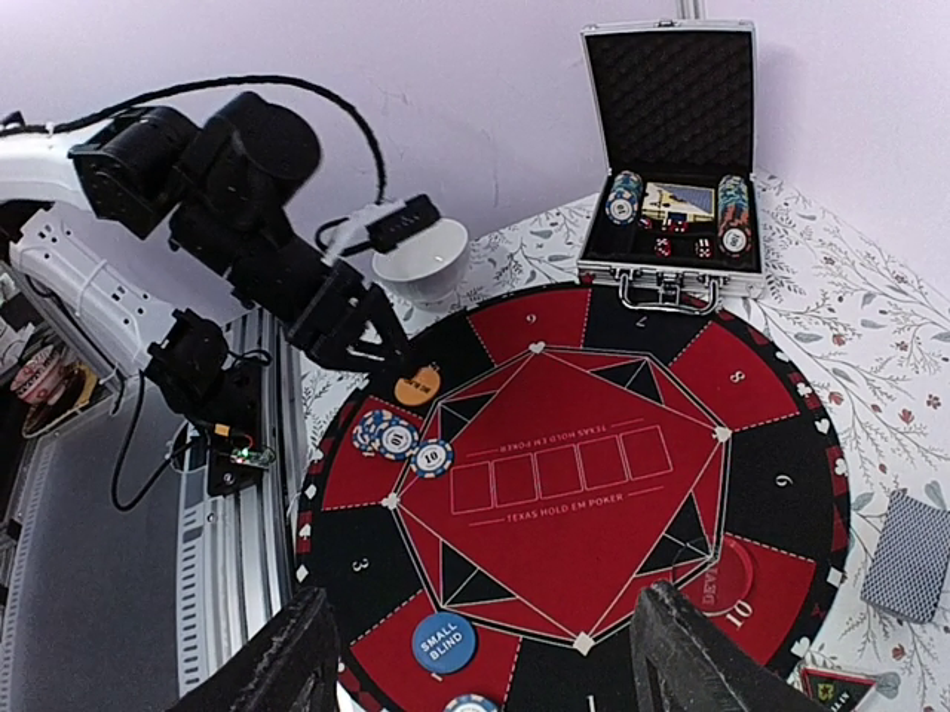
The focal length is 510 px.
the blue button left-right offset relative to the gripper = Left by 2.6 centimeters
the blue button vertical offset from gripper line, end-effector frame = Down by 24.2 centimeters
